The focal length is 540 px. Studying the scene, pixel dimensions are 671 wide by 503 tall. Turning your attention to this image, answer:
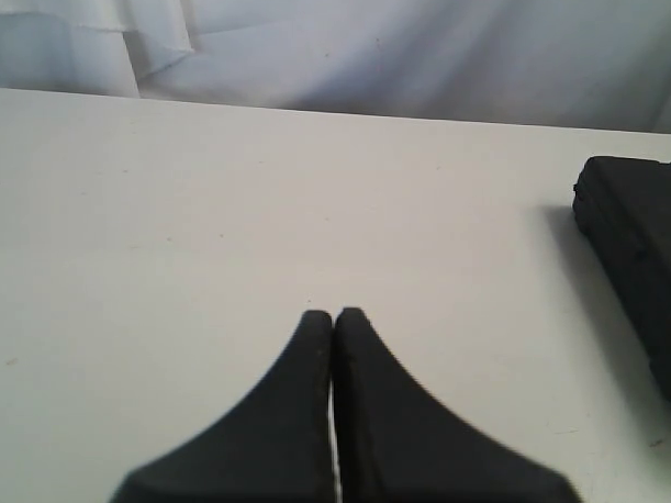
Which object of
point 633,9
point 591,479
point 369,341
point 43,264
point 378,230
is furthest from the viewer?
point 633,9

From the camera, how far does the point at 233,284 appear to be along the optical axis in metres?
0.401

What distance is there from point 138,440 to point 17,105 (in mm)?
518

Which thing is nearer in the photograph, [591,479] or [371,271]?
[591,479]

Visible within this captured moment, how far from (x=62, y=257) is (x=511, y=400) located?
1.110 ft

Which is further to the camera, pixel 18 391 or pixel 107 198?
pixel 107 198

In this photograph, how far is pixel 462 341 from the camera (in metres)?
0.367

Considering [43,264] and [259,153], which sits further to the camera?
[259,153]

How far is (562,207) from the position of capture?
0.508 meters

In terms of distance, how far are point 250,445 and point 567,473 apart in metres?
0.281

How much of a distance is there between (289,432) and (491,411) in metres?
0.281

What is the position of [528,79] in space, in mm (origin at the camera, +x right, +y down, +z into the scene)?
(278, -248, 776)

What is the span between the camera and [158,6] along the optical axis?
71.2 cm

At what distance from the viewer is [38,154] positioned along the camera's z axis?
0.549 m

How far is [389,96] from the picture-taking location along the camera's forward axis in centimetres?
78.9

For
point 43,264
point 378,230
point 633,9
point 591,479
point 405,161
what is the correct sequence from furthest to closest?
point 633,9 → point 405,161 → point 378,230 → point 43,264 → point 591,479

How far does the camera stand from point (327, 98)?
0.792 m

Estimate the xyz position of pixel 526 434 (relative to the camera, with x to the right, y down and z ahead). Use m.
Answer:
(0.107, 0.102, 0.313)

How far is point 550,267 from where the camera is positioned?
0.435 meters

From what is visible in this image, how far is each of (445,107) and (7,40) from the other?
2.047 ft

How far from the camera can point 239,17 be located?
2.377 ft

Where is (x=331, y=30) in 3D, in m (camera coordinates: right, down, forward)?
(-0.006, -0.304, 0.730)

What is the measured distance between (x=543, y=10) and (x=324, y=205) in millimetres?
458
